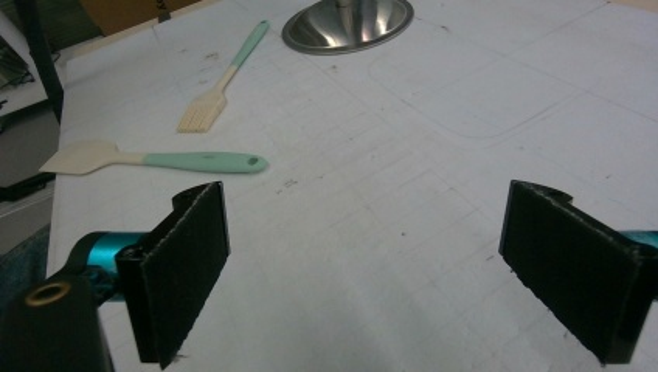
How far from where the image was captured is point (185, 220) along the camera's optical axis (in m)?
0.08

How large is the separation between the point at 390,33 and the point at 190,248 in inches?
12.64

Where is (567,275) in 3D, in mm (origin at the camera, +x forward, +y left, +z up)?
(73, -52, -20)

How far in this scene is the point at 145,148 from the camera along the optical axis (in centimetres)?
28.5

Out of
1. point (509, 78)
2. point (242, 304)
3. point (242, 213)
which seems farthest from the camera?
point (509, 78)

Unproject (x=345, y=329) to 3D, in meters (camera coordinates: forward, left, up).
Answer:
(0.157, -0.008, -0.067)

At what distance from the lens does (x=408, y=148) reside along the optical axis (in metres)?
0.23

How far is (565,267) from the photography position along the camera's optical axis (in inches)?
2.88

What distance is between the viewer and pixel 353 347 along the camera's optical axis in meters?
0.15

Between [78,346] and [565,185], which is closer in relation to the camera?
[78,346]

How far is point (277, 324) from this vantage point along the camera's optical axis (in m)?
0.17

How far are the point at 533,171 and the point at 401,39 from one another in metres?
0.20

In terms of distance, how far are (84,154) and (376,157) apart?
25.4 centimetres

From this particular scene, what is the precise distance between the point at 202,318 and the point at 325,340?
66 millimetres

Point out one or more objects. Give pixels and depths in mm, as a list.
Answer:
- brush (208, 104): 308 mm
- spatula (157, 160): 264 mm

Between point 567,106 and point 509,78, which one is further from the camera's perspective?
point 509,78

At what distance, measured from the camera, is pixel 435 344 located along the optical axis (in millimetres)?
146

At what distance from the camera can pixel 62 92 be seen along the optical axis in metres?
0.38
